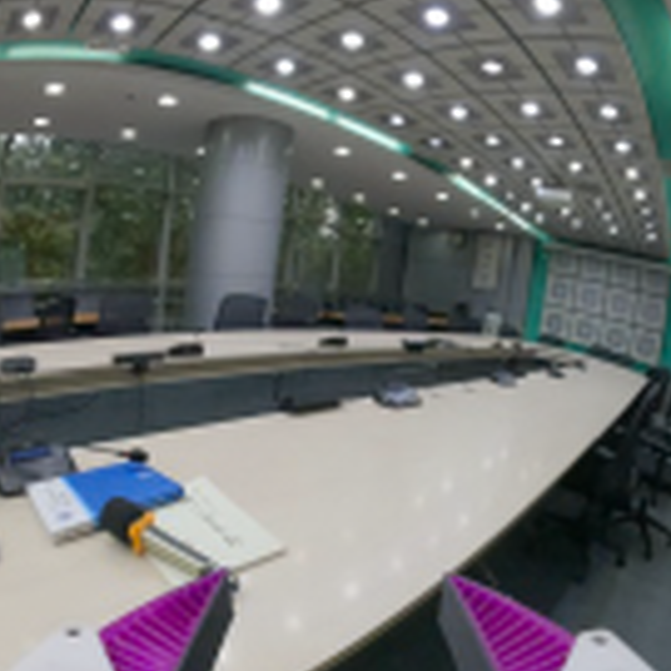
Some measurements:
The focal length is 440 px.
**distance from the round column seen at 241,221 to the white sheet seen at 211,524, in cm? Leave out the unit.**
407

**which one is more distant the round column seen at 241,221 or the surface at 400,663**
round column seen at 241,221

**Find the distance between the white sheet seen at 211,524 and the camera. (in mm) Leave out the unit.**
704

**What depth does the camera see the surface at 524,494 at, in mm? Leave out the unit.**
990

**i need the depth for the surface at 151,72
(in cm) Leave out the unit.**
302

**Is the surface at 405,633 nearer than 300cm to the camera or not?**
Yep.

